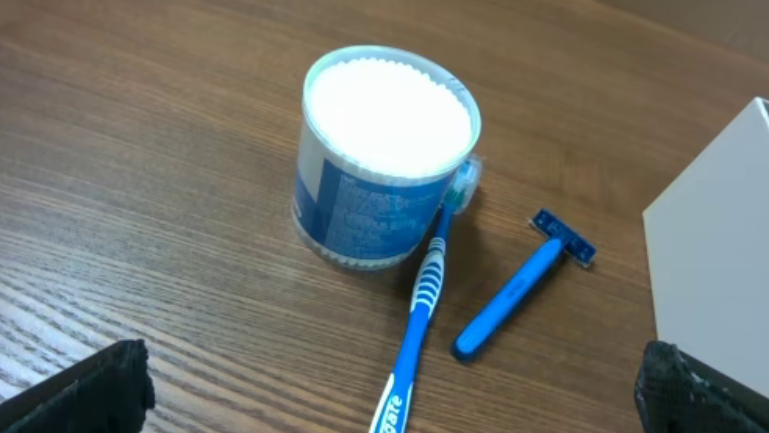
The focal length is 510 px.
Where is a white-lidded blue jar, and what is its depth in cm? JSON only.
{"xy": [366, 208], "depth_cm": 22.4}
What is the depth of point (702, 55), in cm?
53.3
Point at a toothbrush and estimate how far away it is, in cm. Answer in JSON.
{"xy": [389, 421], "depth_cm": 21.3}
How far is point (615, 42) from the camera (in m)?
0.503
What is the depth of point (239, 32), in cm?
36.9
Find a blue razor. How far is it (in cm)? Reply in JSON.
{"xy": [563, 243], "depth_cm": 29.8}
